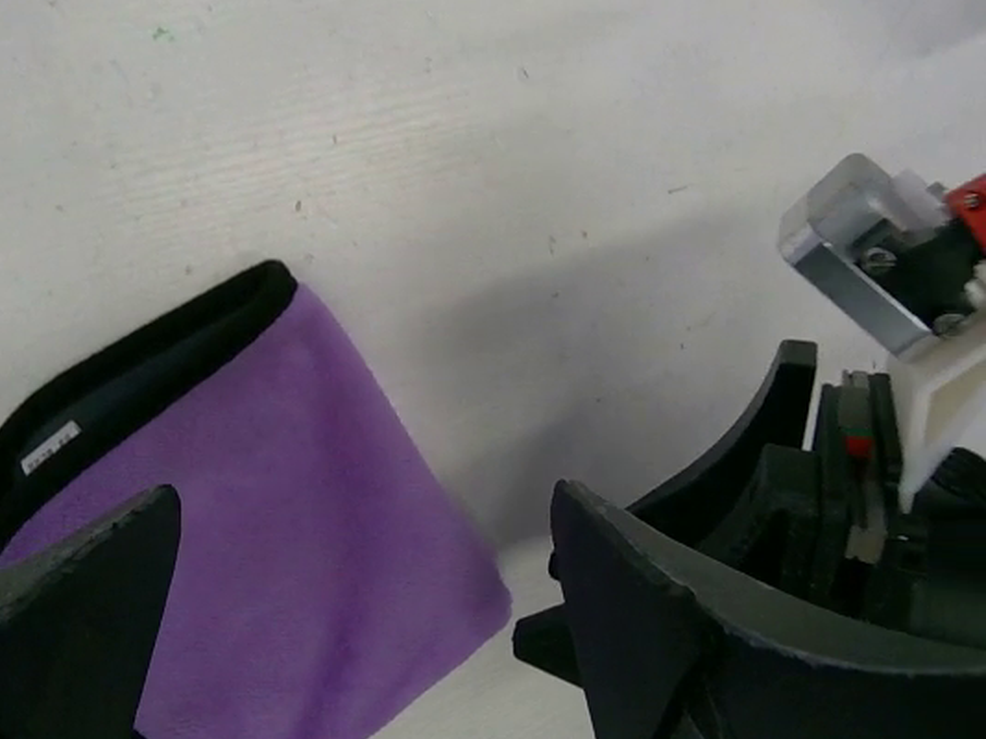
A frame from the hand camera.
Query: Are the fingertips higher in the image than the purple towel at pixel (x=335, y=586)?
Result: Yes
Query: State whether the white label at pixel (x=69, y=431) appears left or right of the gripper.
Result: left
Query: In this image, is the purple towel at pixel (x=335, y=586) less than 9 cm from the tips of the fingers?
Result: No
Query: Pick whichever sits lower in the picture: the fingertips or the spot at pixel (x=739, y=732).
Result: The spot at pixel (x=739, y=732)
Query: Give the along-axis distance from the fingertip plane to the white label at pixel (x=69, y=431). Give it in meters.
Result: 0.061
